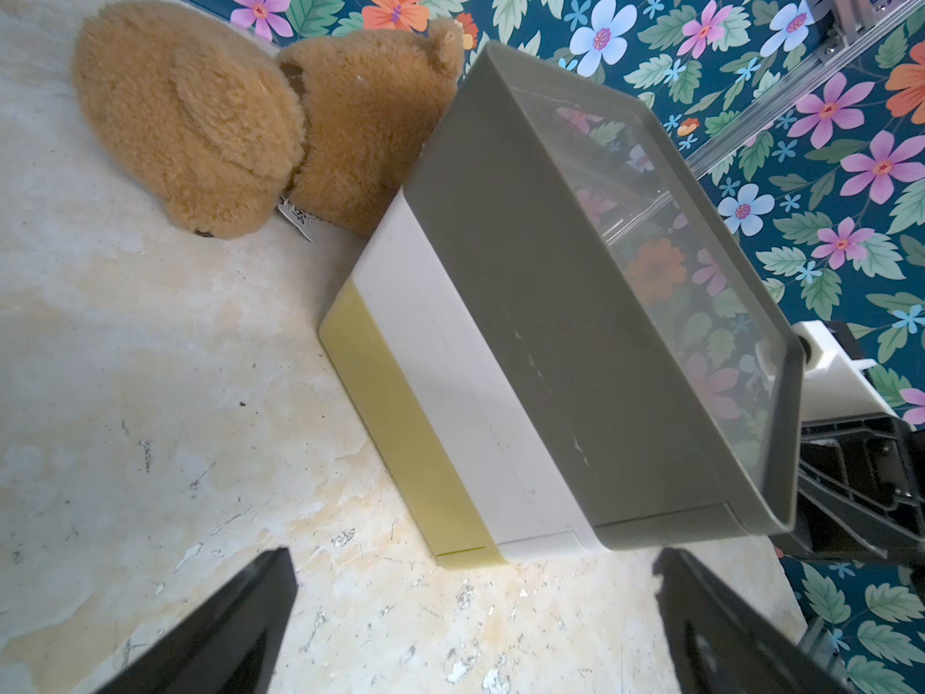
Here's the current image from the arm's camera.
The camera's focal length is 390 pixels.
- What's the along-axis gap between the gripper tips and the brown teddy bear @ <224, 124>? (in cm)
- ~17.0 centimeters
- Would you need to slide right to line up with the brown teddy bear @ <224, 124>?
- no
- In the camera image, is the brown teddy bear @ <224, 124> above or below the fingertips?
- above
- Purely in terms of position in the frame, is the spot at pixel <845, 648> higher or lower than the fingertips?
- lower
